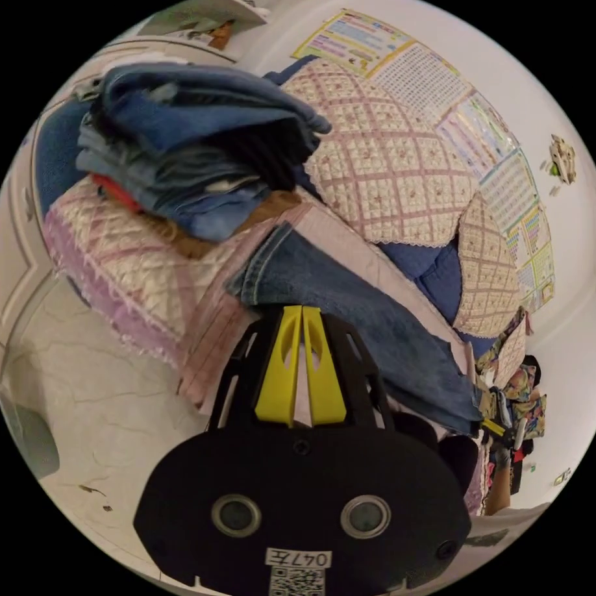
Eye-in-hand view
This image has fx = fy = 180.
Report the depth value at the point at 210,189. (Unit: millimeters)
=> 369 millimeters
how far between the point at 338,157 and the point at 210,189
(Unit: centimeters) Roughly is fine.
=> 75 centimeters
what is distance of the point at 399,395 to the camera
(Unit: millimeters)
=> 465 millimeters
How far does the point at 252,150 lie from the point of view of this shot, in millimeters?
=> 277 millimeters
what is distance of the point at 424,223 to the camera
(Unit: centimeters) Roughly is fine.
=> 90 centimeters
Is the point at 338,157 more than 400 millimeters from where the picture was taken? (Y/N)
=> Y
